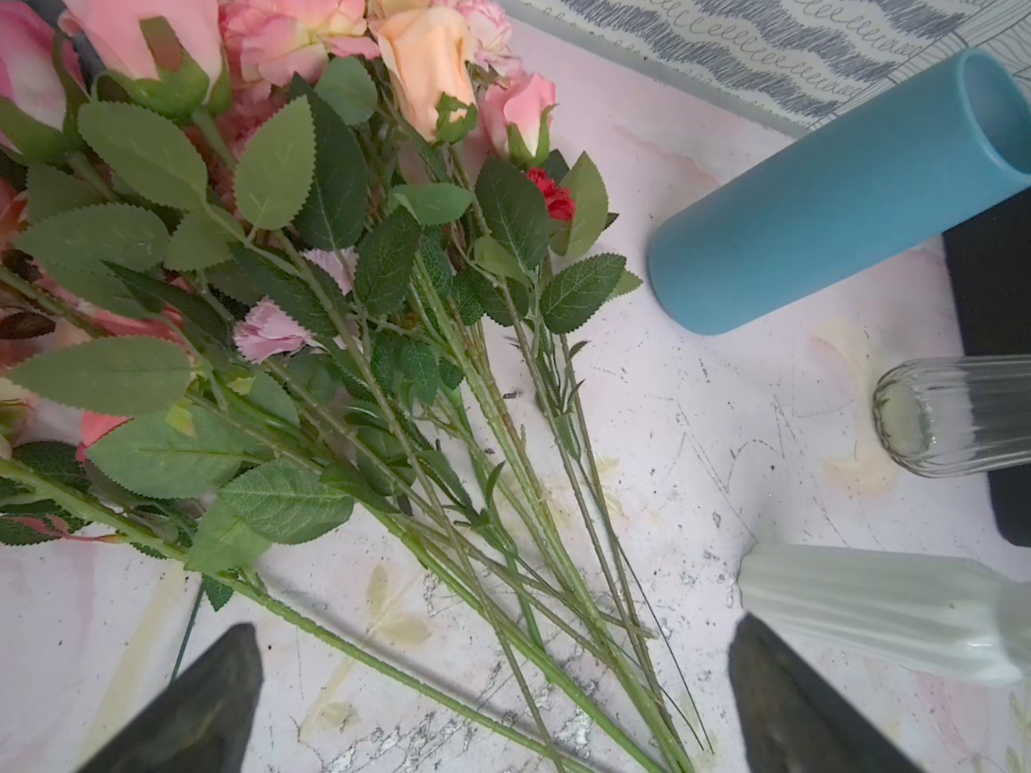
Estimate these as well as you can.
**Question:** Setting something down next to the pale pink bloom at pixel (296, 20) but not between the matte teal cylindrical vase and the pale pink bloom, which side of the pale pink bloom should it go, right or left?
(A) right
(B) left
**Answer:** B

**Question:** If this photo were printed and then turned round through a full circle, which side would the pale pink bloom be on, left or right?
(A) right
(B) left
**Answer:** B

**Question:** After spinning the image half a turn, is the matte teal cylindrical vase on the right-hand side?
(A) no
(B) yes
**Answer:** A

